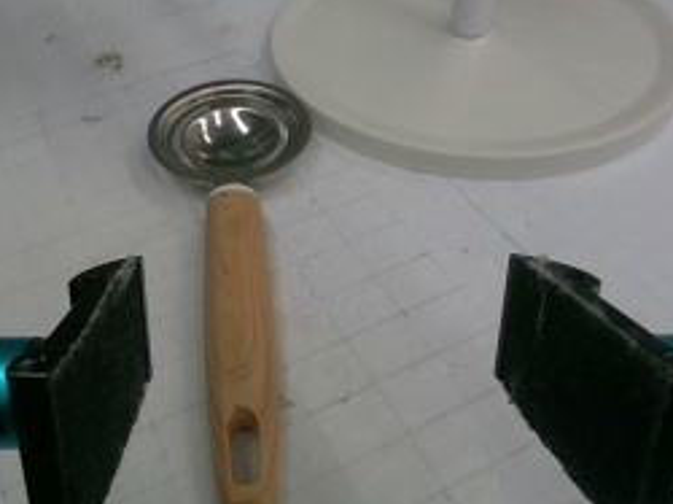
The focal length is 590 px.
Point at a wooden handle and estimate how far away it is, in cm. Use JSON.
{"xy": [238, 292], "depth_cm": 19.6}
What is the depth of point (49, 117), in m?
0.303
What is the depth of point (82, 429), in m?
0.074
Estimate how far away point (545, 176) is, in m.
0.247
